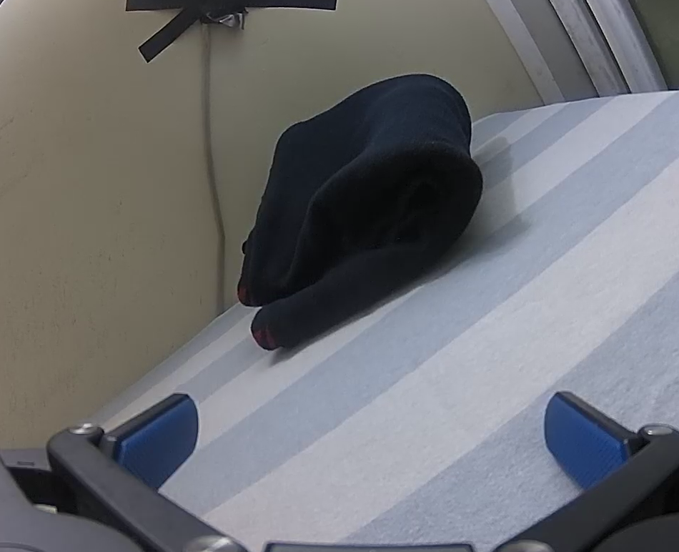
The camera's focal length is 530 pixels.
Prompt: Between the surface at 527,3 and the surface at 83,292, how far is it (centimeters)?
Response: It's about 53.7 cm.

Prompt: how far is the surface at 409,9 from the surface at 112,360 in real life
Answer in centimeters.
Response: Looks like 45.9 cm.

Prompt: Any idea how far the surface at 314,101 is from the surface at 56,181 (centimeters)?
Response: I'd say 26.5 cm.

